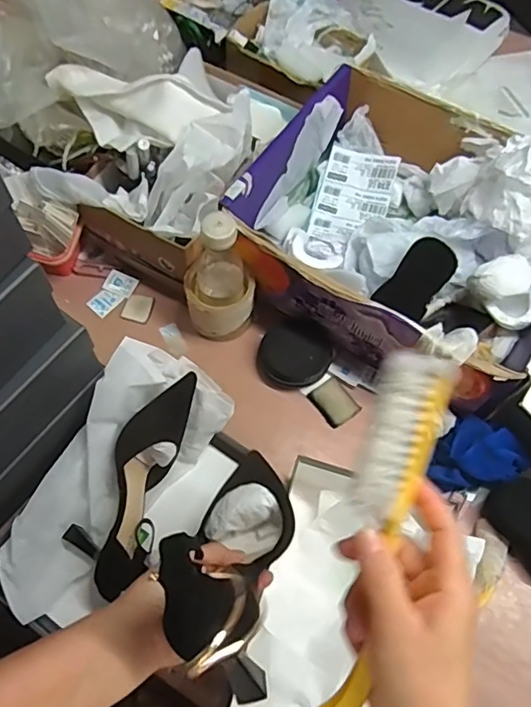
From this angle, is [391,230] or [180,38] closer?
[391,230]

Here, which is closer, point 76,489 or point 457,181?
point 76,489

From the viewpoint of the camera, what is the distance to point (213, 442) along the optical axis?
0.667 metres

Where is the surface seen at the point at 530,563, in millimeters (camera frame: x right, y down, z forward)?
(308, 246, 642)

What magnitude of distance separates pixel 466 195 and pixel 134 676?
670 mm

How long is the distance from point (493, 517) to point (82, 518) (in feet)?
1.612

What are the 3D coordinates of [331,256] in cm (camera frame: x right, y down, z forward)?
(8.6, -12.7, 75.8)

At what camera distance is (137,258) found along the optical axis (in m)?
0.779

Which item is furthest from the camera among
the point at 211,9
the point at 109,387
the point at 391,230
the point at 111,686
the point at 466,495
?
the point at 211,9

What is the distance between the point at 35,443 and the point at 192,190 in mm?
383

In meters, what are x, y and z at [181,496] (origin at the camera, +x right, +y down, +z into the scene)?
(-0.104, 0.177, 0.654)

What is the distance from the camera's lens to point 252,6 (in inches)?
36.59

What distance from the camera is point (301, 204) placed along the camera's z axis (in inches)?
32.05

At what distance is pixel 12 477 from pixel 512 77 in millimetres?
1015

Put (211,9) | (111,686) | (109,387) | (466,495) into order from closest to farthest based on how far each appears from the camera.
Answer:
(111,686) < (109,387) < (466,495) < (211,9)

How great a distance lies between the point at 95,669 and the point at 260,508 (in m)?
0.181

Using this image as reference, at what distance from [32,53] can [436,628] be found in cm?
85.3

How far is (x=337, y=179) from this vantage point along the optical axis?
83.2 cm

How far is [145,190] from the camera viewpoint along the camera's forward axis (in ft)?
2.396

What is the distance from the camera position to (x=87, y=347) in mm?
572

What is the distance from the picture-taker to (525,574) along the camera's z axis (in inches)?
25.37

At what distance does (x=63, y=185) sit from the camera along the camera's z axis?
738mm

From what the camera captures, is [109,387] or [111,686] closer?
[111,686]
